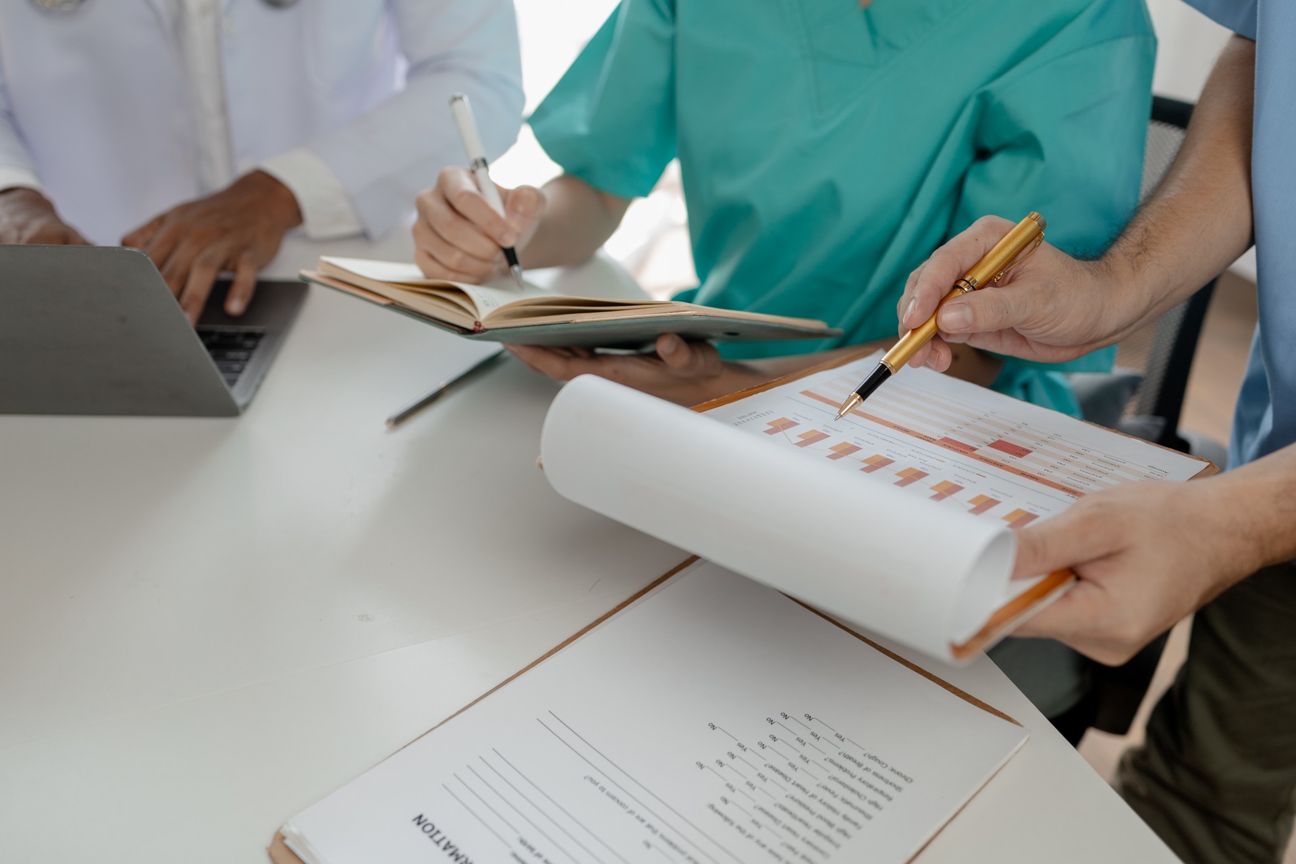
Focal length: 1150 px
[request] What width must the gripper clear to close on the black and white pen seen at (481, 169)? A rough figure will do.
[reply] roughly 11 mm
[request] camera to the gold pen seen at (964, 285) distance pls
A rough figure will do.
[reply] roughly 580 mm
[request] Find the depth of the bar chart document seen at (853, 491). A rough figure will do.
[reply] roughly 433 mm
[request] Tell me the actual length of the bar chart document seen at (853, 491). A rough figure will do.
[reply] roughly 273 mm
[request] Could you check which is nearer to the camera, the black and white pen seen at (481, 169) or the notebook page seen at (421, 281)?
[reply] the notebook page
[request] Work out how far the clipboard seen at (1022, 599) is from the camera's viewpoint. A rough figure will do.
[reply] roughly 434 mm
